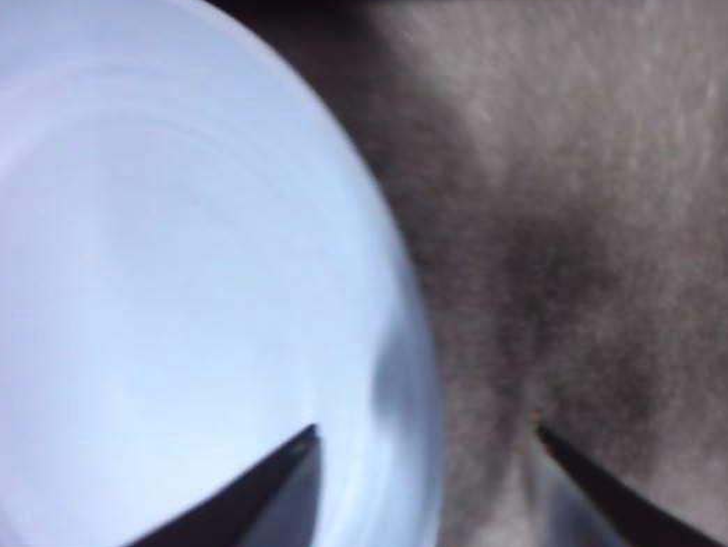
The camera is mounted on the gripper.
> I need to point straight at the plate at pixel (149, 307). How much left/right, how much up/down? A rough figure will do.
left 74 mm; up 14 mm
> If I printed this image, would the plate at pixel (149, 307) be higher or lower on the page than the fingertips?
higher
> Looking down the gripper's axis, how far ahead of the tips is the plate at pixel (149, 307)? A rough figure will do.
54 mm
